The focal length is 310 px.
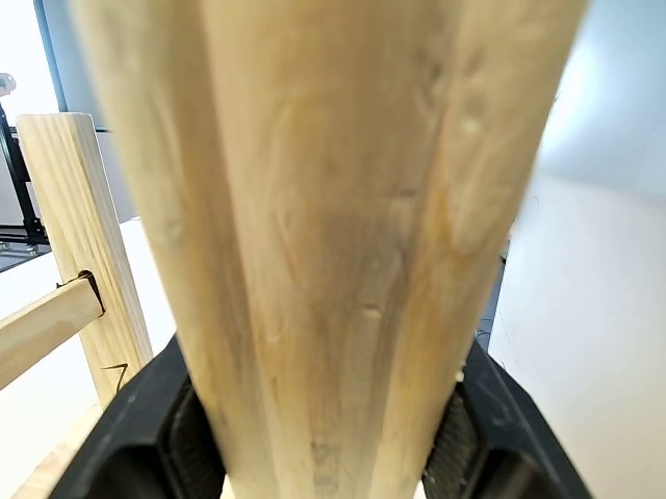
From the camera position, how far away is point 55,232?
19.1 centimetres

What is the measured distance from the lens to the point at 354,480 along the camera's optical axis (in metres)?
0.067

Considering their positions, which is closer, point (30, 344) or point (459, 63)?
point (459, 63)

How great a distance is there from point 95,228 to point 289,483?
197mm

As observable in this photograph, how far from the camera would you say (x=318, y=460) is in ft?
0.206

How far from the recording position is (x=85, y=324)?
197 millimetres

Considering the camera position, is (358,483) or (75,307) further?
(75,307)

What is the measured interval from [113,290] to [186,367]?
0.182 m

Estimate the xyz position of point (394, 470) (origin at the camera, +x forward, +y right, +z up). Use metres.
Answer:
(0.066, 0.013, -0.041)

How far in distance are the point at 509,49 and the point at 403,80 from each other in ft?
0.036

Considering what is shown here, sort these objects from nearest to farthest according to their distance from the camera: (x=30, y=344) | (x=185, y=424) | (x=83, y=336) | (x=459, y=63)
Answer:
1. (x=459, y=63)
2. (x=185, y=424)
3. (x=30, y=344)
4. (x=83, y=336)

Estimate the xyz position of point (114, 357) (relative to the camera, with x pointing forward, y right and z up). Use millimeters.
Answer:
(224, -153, -60)

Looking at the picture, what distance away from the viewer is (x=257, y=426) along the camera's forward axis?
59 mm

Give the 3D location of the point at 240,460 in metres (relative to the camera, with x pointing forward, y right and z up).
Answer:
(0.064, -0.018, -0.038)

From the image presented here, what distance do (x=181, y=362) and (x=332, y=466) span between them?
0.037 metres

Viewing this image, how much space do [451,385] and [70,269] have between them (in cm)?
23.3

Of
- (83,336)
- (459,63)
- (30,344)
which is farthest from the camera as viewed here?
(83,336)

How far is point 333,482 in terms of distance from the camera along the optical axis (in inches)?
2.62

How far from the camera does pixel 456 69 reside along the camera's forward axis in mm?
33

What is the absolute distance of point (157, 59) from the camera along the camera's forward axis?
0.032 meters

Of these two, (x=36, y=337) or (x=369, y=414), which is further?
(x=36, y=337)

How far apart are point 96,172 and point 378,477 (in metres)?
0.218

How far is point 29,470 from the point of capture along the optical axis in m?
0.223
